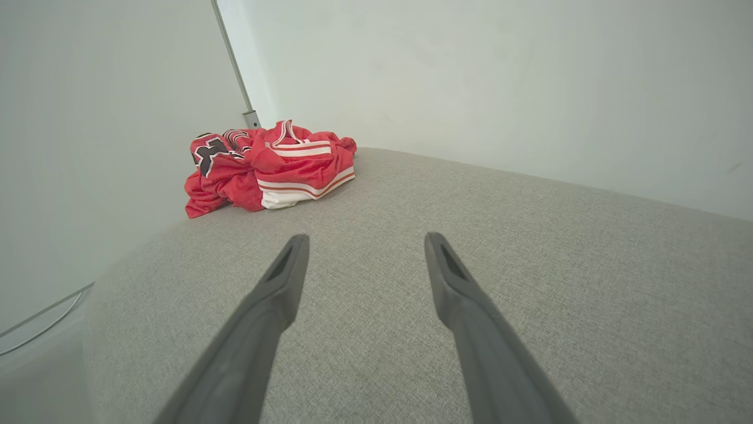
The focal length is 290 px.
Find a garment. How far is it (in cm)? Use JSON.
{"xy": [265, 168], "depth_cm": 34.4}
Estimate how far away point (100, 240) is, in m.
0.802
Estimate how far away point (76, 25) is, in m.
0.646
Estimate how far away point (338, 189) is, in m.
0.390
